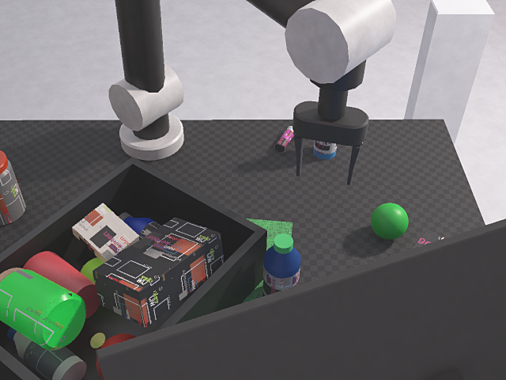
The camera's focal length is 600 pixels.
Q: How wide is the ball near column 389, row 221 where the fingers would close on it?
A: 2.5 inches
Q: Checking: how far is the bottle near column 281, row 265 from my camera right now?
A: 36.8 inches
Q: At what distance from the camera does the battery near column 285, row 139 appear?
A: 50.8 inches
